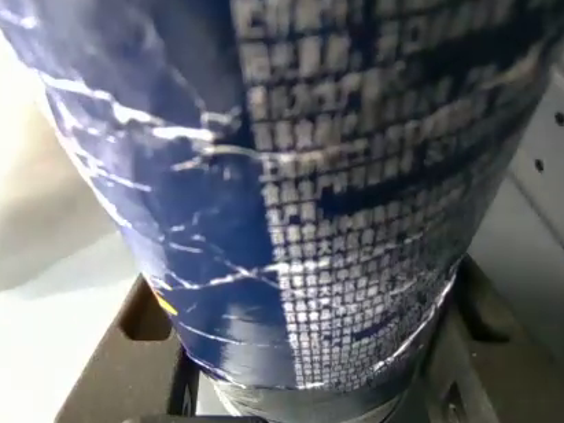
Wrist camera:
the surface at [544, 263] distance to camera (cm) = 18
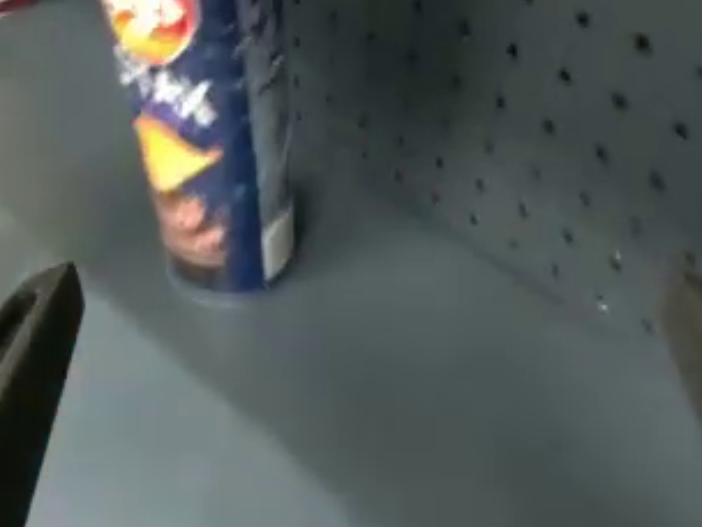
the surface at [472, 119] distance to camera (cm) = 40
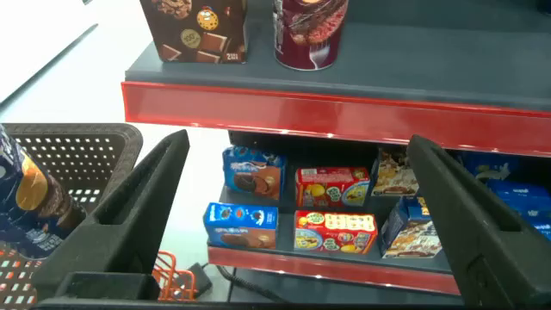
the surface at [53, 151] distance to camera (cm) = 33
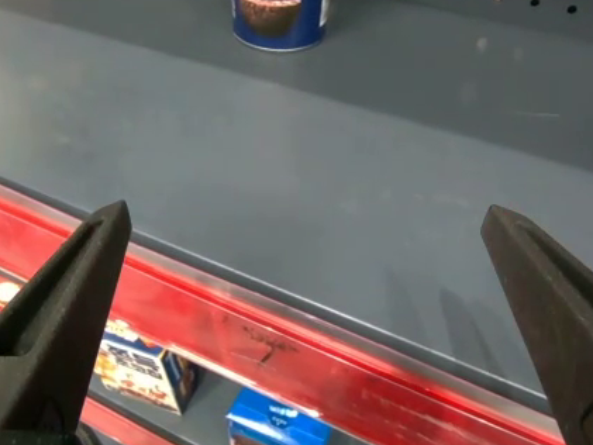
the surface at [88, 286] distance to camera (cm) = 9
